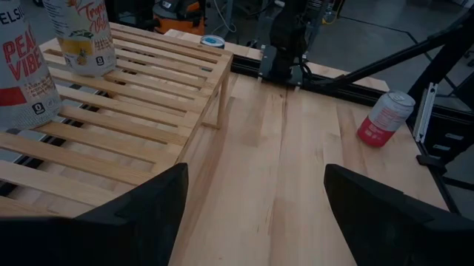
Query: Which of the white canned beverage at (x=78, y=15) or the can at (x=392, y=110) is the shorter distance from the camera?
Result: the white canned beverage
Query: Could you tell me the width of the can at (x=392, y=110)? (in cm)
Result: 6.5 cm
Query: What is the longest measurement of the can at (x=392, y=110)? (in cm)
Result: 12.7 cm
